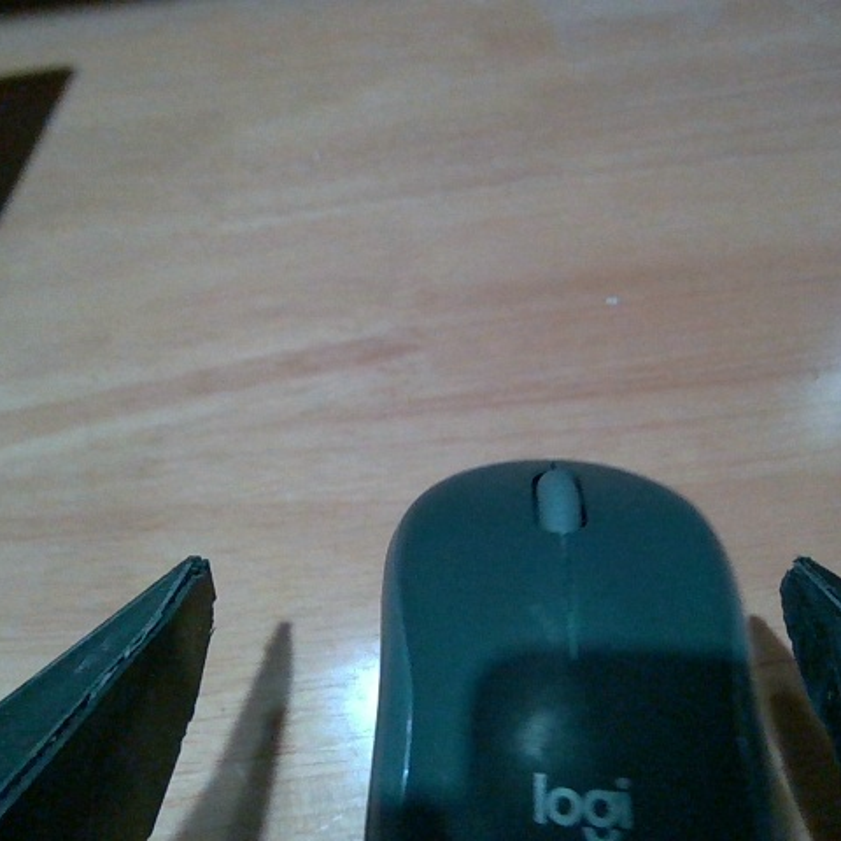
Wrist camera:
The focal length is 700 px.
Could you tell me the side and height adjustment to line the gripper up with the mouse? Use metres. Right 0.010 m and down 0.006 m
What's the camera's distance to the mouse? Use metres. 0.091 m
